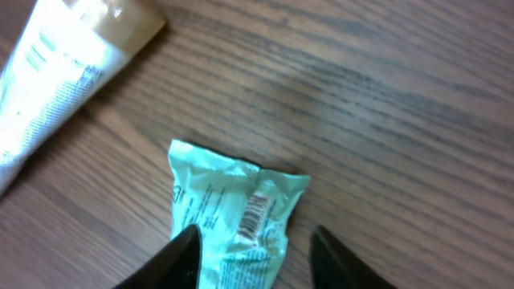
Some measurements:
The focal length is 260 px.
### How far does the hand need to go straight ahead to be even with the barcode at pixel (258,205) (cm)? Tell me briefly.
Estimated 4.3 cm.

### Sideways adjustment for the barcode at pixel (258,205) (cm)? Tell me briefly.
It's 0.2 cm to the right.

### Going 11 cm along the direction the fingers point: short of the teal packet still? True or false?
False

### How far should you strafe to line up with the teal packet (cm)? Tell me briefly.
I'd say 1.0 cm to the left.

